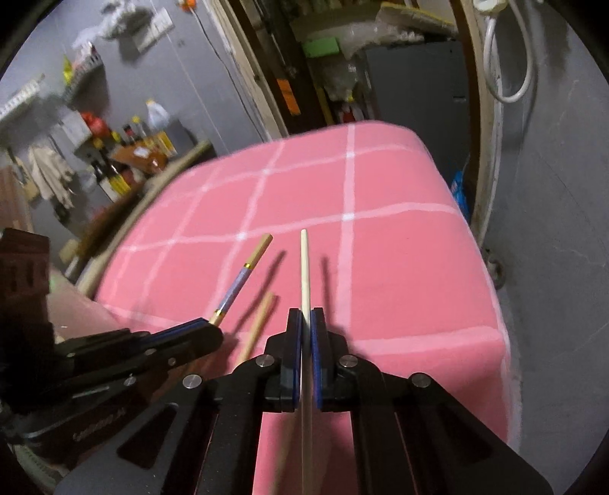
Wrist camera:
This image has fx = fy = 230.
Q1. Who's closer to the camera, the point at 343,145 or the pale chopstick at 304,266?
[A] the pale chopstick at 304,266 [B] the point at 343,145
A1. [A] the pale chopstick at 304,266

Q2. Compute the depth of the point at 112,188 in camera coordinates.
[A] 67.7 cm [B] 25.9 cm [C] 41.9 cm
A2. [A] 67.7 cm

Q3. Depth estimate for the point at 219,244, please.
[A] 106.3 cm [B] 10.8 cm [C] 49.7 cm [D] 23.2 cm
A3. [D] 23.2 cm

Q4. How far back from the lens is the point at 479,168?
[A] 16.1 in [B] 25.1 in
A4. [B] 25.1 in

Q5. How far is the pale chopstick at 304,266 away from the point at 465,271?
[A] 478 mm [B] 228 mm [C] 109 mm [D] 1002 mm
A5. [C] 109 mm

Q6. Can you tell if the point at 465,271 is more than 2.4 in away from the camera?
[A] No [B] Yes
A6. [B] Yes

